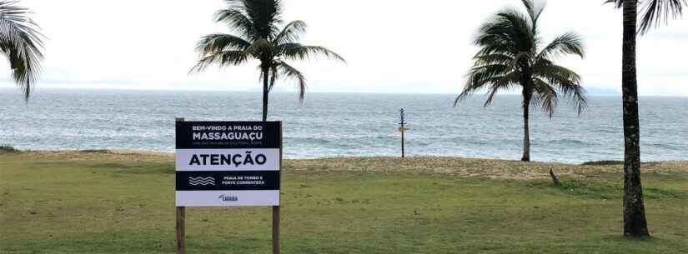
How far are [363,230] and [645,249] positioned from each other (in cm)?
413

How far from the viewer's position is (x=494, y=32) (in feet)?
88.6

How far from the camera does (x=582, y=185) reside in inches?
719

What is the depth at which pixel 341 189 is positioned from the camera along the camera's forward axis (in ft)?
58.9

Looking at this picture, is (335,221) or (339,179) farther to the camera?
(339,179)

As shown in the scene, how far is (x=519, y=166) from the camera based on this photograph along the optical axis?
76.7 feet

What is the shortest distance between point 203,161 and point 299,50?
14987 millimetres

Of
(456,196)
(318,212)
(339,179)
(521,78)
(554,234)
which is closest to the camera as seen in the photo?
(554,234)

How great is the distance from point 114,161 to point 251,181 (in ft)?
59.9

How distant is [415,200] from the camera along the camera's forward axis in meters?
15.9

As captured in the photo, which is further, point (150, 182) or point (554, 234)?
point (150, 182)

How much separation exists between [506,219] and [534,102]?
49.1 ft

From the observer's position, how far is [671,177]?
67.6ft

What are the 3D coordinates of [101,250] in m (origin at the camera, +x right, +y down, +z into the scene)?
(-3.12, 1.59, 9.36)

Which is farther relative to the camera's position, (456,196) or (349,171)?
(349,171)

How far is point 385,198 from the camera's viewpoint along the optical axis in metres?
16.2

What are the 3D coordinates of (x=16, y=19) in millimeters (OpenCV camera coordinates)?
(-5100, -1674, 11336)

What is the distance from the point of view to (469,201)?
1583 centimetres

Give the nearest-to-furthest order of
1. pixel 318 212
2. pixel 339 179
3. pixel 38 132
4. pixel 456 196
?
pixel 318 212, pixel 456 196, pixel 339 179, pixel 38 132

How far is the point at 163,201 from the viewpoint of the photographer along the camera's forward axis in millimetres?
15367

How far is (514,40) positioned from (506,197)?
1168 centimetres

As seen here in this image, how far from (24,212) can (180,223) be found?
665cm

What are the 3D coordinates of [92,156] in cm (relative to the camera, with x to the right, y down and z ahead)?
(-917, 110, 2662)
